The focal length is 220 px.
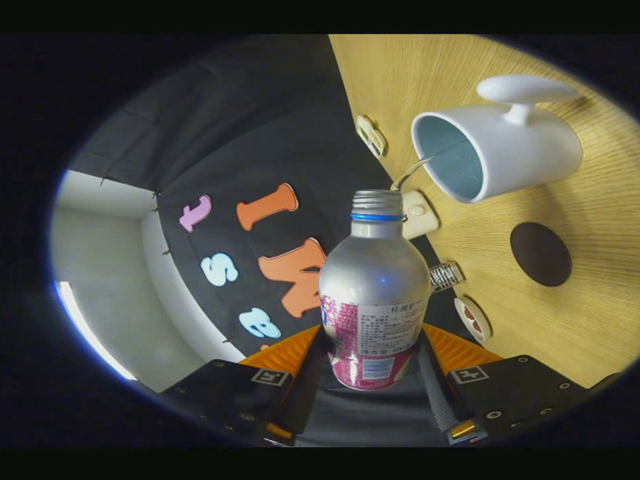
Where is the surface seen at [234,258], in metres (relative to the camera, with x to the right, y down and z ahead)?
(-0.372, 0.084, 0.905)

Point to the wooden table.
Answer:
(614, 221)

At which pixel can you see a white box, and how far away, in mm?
(418, 214), 432 mm

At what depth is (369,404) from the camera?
2.771 feet

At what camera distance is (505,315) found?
29.6cm

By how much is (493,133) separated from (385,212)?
84 millimetres

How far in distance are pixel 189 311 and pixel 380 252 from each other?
1.68m

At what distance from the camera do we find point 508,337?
11.74 inches

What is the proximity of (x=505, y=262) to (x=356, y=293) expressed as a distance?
305 mm

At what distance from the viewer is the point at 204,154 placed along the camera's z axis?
821mm

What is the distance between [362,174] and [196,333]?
1651 millimetres

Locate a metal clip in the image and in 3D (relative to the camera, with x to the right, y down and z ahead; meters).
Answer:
(445, 275), at (0.320, 0.105, 0.494)

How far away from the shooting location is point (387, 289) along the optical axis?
0.303 feet

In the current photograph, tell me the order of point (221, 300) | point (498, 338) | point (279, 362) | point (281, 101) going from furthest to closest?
point (221, 300) → point (281, 101) → point (498, 338) → point (279, 362)

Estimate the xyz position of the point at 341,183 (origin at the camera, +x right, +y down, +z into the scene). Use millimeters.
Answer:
(70, -231, 769)

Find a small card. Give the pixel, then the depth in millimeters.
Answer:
(371, 136), 488 millimeters

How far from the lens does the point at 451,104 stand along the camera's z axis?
18.5 cm

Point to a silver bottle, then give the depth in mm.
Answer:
(375, 281), 94 mm

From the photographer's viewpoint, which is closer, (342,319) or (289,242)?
(342,319)

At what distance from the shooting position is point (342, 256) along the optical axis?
0.11m

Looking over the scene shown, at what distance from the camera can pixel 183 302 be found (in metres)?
1.31

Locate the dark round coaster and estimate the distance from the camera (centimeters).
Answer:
(540, 254), 15.9 centimeters

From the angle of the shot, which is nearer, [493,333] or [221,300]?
[493,333]
